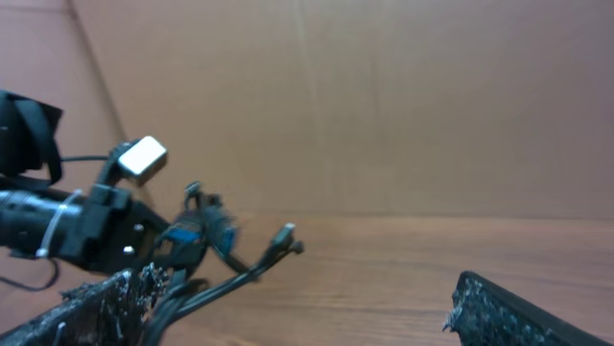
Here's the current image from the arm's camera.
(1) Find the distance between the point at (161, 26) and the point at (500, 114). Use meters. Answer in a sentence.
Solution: The segment joining the point at (161, 26) and the point at (500, 114) has a length of 0.790m.
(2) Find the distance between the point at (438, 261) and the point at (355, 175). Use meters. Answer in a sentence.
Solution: The segment joining the point at (438, 261) and the point at (355, 175) has a length of 0.256m.
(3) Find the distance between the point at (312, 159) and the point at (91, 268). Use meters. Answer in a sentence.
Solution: The segment joining the point at (312, 159) and the point at (91, 268) has a length of 0.536m.
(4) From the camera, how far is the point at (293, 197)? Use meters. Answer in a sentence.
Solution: The point at (293, 197) lies at roughly 0.811m from the camera.
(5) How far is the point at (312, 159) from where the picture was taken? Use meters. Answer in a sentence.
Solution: The camera's distance to the point at (312, 159) comes out to 0.745m.
